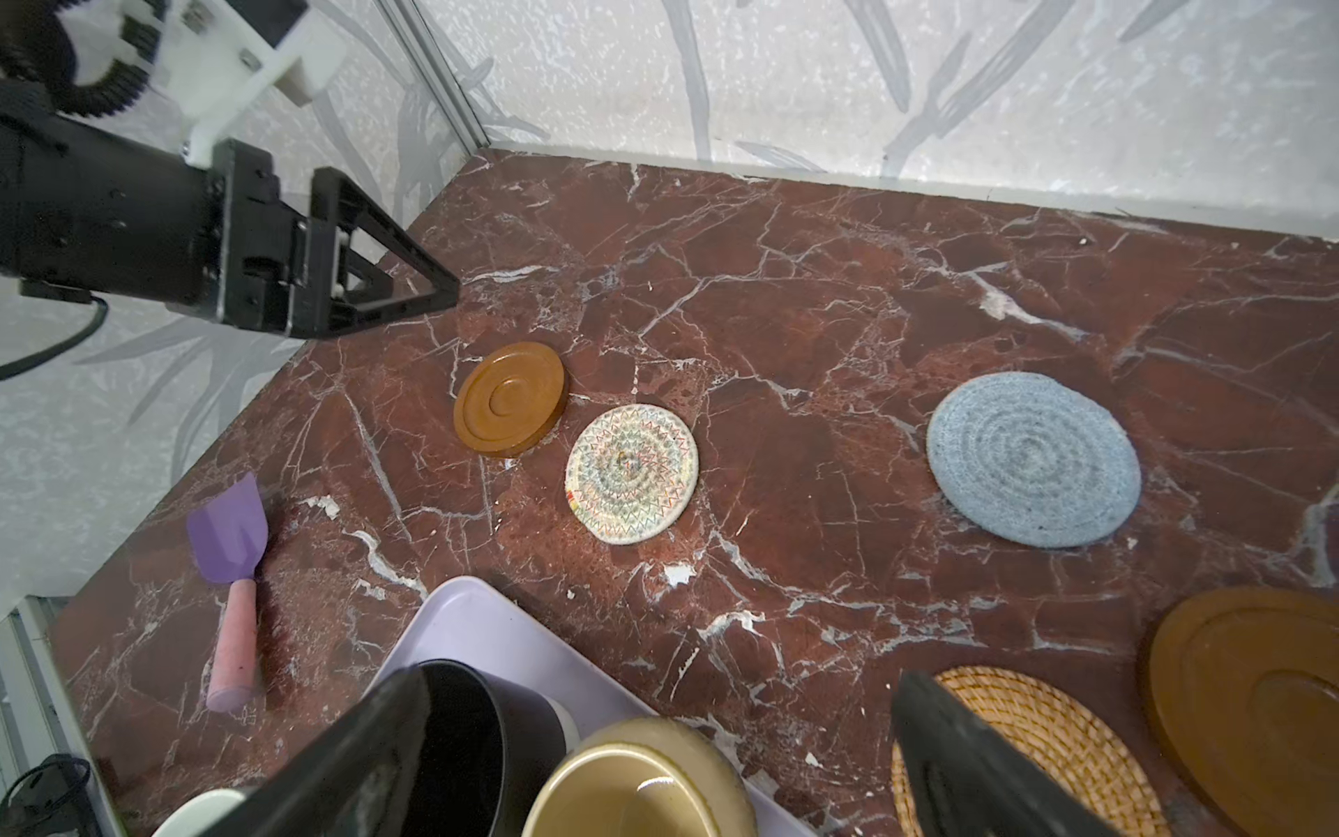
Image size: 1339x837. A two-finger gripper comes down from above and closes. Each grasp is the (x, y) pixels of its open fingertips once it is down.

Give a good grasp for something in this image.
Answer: [[206, 587], [284, 525]]

